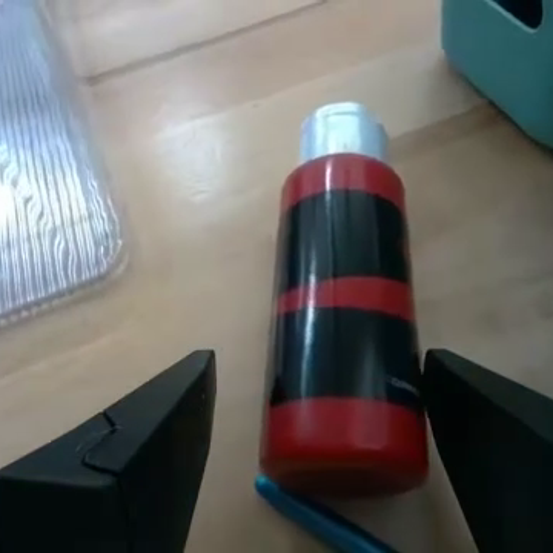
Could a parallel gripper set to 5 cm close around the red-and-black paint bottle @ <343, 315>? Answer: Yep
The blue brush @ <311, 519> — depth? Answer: 10.7 cm
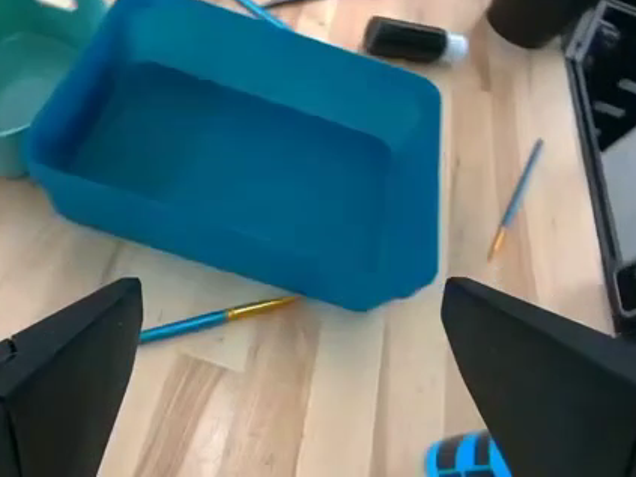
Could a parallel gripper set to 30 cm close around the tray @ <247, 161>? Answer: Yep
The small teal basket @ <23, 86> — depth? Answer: 37.1 cm
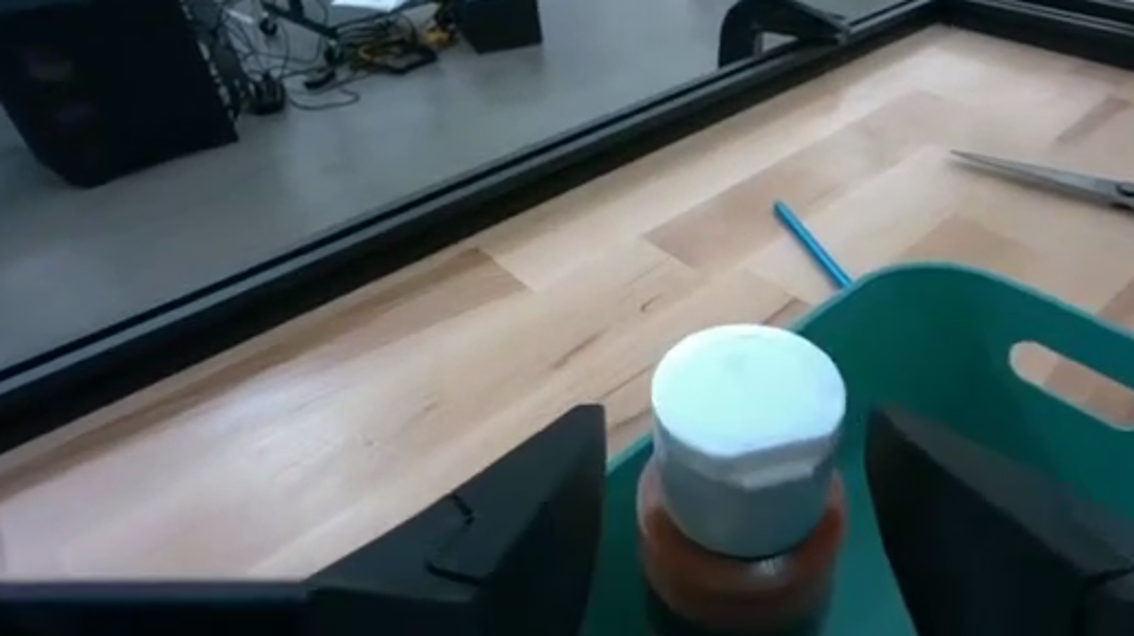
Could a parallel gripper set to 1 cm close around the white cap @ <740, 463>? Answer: Nope
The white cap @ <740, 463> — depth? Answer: 9.0 cm
